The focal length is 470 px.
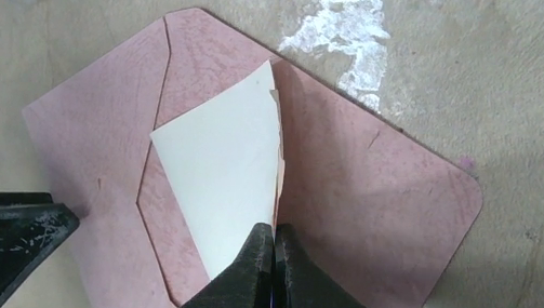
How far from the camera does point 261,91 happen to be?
0.490 feet

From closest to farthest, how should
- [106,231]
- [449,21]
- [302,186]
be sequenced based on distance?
[449,21] → [302,186] → [106,231]

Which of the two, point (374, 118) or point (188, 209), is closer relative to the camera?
point (374, 118)

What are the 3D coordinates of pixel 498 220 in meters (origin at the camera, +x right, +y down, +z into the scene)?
(0.058, 0.017, 0.117)

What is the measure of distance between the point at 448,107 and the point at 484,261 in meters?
0.04

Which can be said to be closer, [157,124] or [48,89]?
[157,124]

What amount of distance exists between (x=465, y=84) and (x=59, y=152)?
187 millimetres

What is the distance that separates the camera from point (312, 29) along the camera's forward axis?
0.447ft

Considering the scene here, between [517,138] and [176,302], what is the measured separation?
0.485 ft

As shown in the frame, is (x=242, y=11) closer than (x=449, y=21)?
No

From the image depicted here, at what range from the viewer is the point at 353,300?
0.299 ft

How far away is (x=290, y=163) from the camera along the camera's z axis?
0.15m

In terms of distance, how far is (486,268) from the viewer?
0.12m

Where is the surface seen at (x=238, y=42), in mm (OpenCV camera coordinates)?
(-11, -35, 152)

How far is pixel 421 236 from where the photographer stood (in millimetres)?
130

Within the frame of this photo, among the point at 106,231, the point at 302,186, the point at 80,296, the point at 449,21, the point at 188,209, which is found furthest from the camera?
the point at 80,296

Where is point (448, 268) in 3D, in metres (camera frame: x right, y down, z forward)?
(0.049, 0.032, 0.127)

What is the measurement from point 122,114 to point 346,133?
100 millimetres

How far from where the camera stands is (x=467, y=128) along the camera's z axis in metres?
0.12

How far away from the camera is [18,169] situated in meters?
0.26

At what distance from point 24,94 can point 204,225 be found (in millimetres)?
126

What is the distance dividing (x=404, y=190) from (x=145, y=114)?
0.346ft

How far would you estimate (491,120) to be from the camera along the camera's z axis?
113 mm
